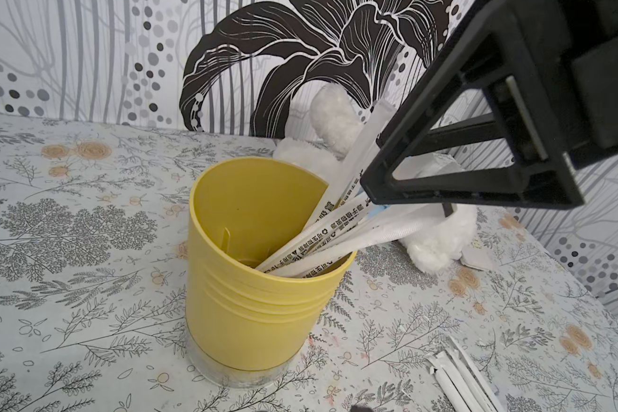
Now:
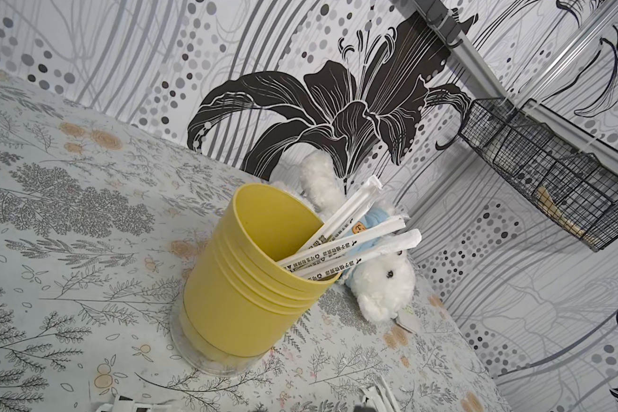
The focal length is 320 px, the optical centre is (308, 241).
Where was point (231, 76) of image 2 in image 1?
[205, 29]
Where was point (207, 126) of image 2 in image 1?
[198, 98]
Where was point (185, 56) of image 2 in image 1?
[147, 24]
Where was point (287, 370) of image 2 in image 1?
[333, 358]
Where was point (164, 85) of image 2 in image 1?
[138, 67]
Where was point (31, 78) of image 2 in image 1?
[9, 108]
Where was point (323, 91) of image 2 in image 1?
[318, 8]
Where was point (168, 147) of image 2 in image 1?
[162, 136]
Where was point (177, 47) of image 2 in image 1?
[135, 16]
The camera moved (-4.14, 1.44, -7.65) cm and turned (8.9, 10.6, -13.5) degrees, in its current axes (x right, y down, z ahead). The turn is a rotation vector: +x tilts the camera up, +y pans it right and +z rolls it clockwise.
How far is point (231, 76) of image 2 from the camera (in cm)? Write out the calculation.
Same point in image 1: (205, 29)
Lens distortion: small, but non-square pixels can throw off triangulation
Depth ~ 56.4 cm
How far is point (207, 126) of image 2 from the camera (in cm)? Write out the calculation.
Same point in image 1: (198, 98)
Lens distortion: small, but non-square pixels can throw off triangulation
Depth ~ 60.4 cm
